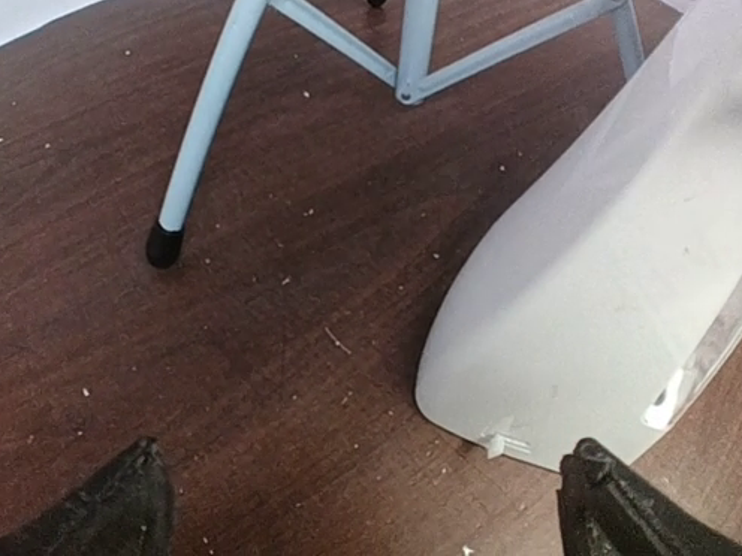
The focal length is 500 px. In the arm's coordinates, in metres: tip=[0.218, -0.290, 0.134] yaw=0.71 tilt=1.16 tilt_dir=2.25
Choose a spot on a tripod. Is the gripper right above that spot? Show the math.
Tripod: pixel (410, 78)
Where the gripper would land: (348, 531)
Error right in the image ≈ 0.031 m
Error up in the image ≈ 0.243 m
Image right, in the arm's axes = (cos(yaw), sin(yaw)) = (cos(0.71), sin(0.71)) = (0.758, 0.652)
Image up, in the arm's axes = (-sin(yaw), cos(yaw)) = (-0.652, 0.758)
Move = error right * image right + error up * image up = 0.031 * (0.758, 0.652) + 0.243 * (-0.652, 0.758) = (-0.135, 0.204) m
Goal = tip + move = (0.218, -0.290) + (-0.135, 0.204) = (0.083, -0.086) m
Distance to move = sqrt((-0.135)^2 + 0.204^2) = 0.245 m
Lined up (within 0.02 m)? 0.245 >= 0.02, so no
